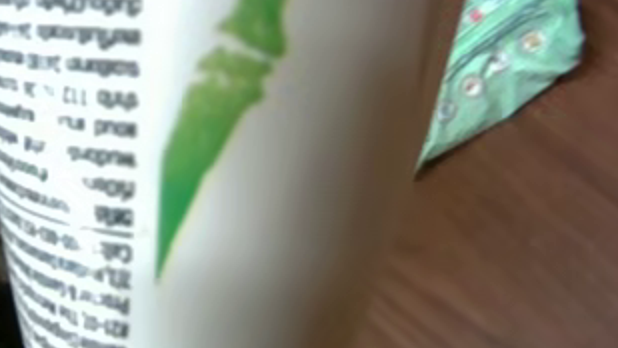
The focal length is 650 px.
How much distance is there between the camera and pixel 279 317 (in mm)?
56

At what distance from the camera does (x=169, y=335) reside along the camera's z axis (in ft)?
0.174

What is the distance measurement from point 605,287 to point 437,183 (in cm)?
10.4

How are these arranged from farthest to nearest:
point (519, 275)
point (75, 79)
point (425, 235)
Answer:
point (425, 235), point (519, 275), point (75, 79)

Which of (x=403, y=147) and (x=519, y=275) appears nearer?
(x=403, y=147)

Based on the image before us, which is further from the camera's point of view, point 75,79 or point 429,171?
point 429,171

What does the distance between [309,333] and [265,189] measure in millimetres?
15

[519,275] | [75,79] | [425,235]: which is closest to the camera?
[75,79]

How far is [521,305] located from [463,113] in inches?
4.20

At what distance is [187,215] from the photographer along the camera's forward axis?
0.051m

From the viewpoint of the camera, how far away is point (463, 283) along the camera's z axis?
37.7cm

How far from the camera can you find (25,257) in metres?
0.057

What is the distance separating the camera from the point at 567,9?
349mm

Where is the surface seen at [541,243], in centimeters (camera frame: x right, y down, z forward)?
(11.5, 3.6, 35.9)

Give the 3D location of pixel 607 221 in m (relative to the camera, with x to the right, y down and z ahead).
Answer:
(0.140, 0.024, 0.344)

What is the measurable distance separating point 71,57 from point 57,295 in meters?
0.021

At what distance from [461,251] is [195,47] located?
0.349m

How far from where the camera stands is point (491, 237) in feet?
1.228

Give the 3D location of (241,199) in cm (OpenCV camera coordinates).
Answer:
(-0.6, 0.2, 5.2)

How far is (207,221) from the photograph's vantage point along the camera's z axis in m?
0.052

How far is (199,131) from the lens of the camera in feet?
0.165

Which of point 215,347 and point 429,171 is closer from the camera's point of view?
point 215,347
